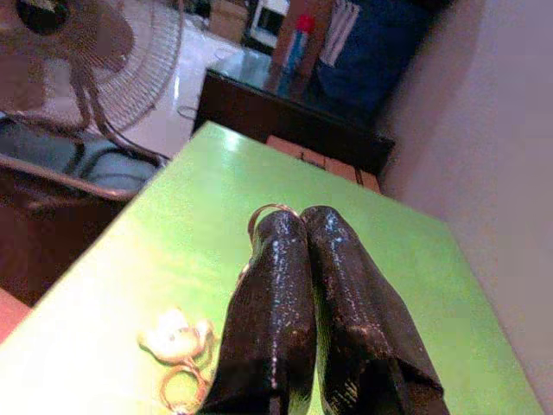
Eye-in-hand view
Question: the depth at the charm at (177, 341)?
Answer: 9.2 inches

